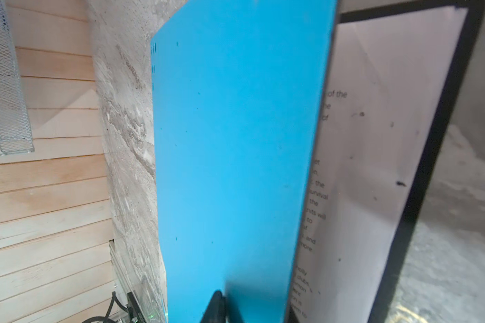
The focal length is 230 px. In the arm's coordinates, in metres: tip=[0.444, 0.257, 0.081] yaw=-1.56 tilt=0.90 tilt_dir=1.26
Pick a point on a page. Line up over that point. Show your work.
Page: pixel (392, 52)
Spot straight below the gripper: (323, 247)
Gap right in the image ≈ 0.024 m
Gap up in the image ≈ 0.094 m
Image right, in the arm's axes = (cos(yaw), sin(yaw)) = (cos(-1.56), sin(-1.56)) = (0.011, -1.000)
Image up, in the arm's axes = (-sin(yaw), cos(yaw)) = (1.000, 0.011)
Move = gap right · image right + gap up · image up = 0.024 · (0.011, -1.000) + 0.094 · (1.000, 0.011) = (0.094, -0.023) m
Goal = tip + move = (0.444, 0.257) + (0.094, -0.023) = (0.538, 0.234) m
Length of the move = √(0.094² + (-0.023)²) = 0.097 m
Lined up to begin with (within 0.02 m)? 0.097 ≥ 0.02, so no
